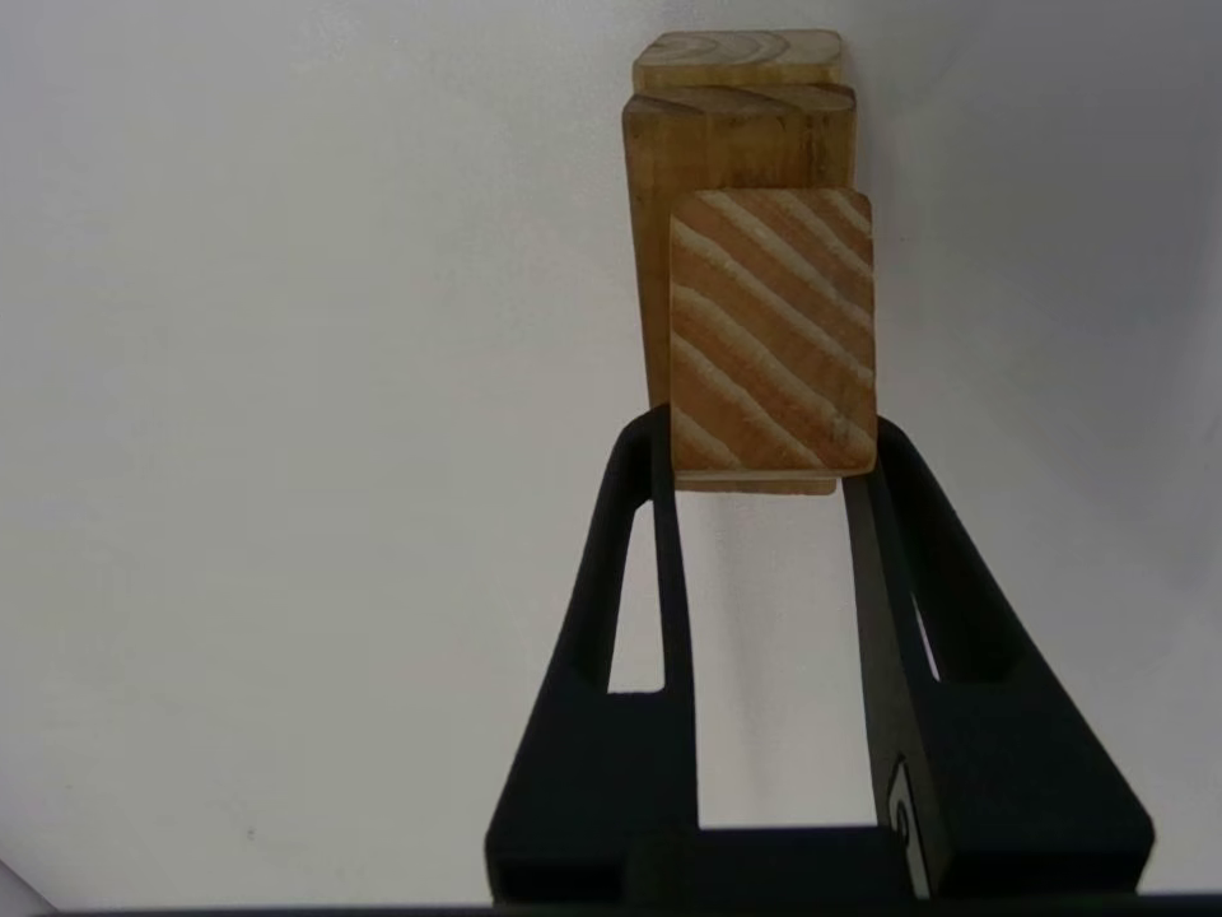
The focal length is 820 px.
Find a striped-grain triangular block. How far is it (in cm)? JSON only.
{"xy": [770, 331], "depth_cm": 9.4}
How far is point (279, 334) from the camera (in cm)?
18.0
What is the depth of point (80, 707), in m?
0.29
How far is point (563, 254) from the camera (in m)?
0.16
